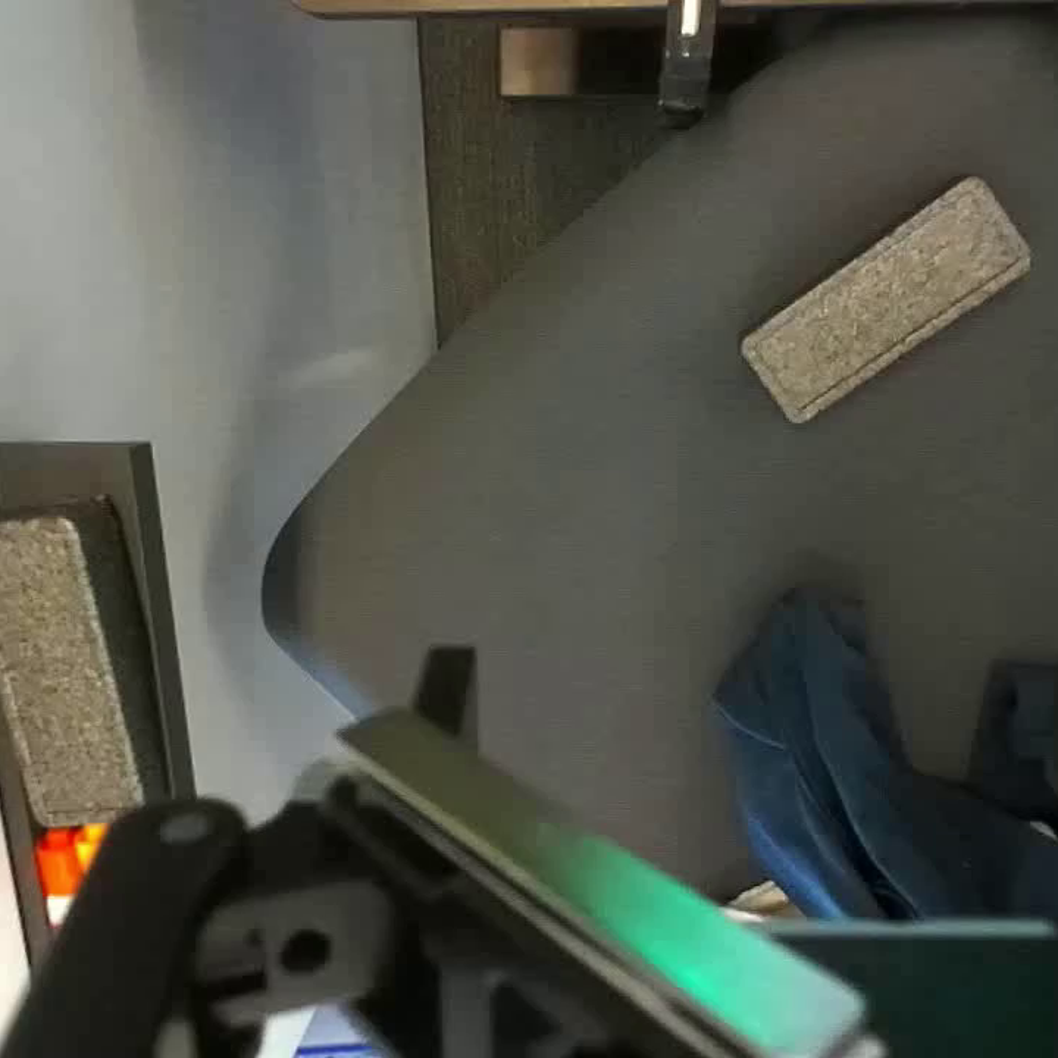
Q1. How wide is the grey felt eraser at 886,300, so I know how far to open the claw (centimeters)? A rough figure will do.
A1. Roughly 5 cm

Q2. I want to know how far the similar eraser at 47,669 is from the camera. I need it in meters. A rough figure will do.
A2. Roughly 0.45 m

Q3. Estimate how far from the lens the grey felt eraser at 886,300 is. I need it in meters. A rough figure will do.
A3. Roughly 0.51 m

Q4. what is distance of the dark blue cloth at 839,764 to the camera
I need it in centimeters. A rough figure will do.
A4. Roughly 55 cm

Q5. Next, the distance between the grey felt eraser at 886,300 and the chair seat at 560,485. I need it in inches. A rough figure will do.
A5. Roughly 7 in

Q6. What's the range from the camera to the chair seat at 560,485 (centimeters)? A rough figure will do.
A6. Roughly 56 cm

